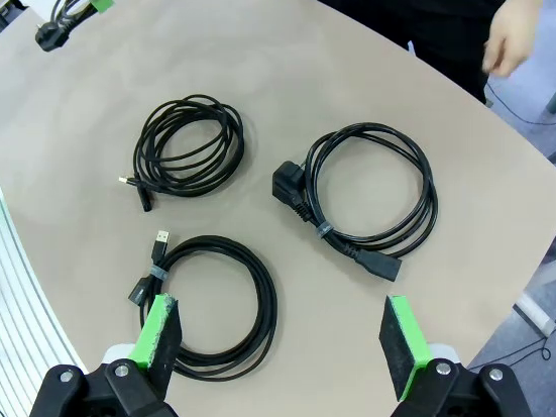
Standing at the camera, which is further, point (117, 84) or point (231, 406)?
point (117, 84)

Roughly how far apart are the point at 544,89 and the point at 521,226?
1.590m

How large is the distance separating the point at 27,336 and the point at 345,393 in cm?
58.9

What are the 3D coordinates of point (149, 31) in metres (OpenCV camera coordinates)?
(-0.224, -0.311, 0.564)

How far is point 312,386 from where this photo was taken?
0.340m

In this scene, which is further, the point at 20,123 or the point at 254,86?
the point at 20,123

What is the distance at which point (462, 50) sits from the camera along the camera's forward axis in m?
0.637

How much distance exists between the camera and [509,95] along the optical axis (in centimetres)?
142.4

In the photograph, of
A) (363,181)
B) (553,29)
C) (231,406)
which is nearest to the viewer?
(231,406)

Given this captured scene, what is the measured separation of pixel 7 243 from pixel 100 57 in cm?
44.1

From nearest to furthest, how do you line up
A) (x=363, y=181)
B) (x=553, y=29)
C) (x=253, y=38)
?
(x=363, y=181) < (x=253, y=38) < (x=553, y=29)

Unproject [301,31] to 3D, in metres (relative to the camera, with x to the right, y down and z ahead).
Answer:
(0.036, -0.267, 0.509)

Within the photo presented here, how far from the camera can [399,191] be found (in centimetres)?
40.1

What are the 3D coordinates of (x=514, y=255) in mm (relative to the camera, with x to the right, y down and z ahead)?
(269, 54, 354)

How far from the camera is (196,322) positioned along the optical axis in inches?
14.92

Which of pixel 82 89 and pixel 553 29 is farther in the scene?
pixel 553 29

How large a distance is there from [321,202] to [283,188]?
5.0cm

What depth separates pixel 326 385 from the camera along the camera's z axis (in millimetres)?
338

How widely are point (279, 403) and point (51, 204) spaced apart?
0.410m

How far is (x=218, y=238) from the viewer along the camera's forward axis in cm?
39.5

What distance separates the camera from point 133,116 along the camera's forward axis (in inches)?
19.51

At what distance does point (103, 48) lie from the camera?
0.570 m

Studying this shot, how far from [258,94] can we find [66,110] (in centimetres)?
33.5
